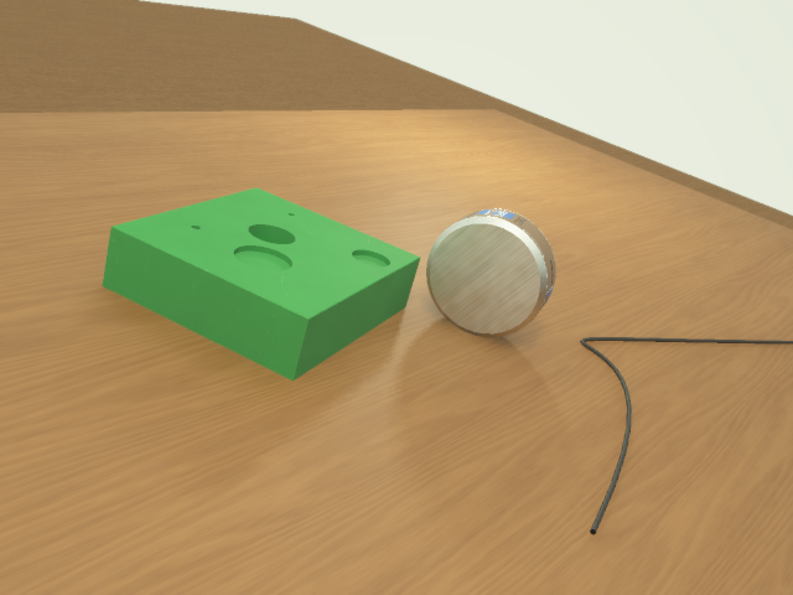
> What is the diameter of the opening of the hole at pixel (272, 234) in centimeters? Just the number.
3.1
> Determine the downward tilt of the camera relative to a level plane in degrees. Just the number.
23
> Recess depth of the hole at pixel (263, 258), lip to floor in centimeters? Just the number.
0.4
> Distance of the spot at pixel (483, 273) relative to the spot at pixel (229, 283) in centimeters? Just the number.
18.2
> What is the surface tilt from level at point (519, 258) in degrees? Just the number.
90
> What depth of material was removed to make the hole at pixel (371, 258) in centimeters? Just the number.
0.4
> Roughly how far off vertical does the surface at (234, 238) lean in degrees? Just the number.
90
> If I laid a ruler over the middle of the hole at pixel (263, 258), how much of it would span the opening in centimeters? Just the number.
3.6
